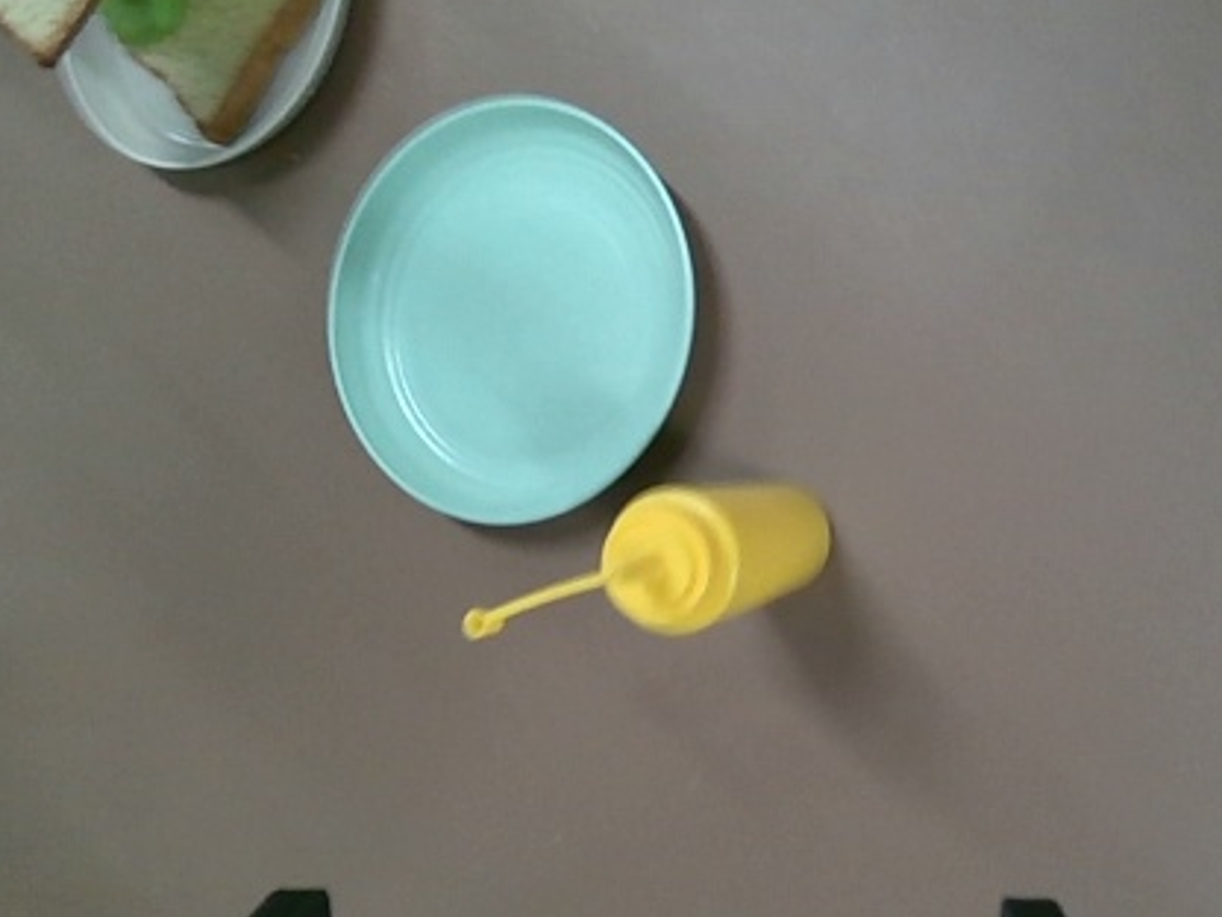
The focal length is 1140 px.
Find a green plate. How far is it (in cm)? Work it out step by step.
Pixel: (512, 274)
Edges: (512, 98), (512, 521)
Apparent size = 521 - 98 = 423 px
Real size ≈ 19.8 cm
Depth = focal length * real size / apparent size = 1140 * 19.8 / 423 = 53.4 cm
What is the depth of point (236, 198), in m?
0.621
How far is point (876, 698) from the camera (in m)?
0.494
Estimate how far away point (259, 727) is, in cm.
62.1
